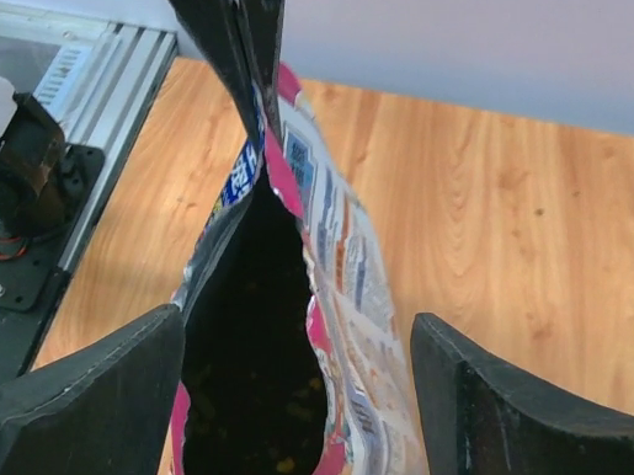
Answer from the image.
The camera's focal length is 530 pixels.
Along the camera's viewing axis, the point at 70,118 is 61.9 centimeters out.
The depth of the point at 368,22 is 63.3 centimeters.
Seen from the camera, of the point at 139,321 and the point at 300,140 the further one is the point at 300,140.
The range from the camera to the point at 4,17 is 70.1 centimeters.
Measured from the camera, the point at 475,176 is 61.2 centimeters away.
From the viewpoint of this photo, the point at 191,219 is 55.9 centimeters away.
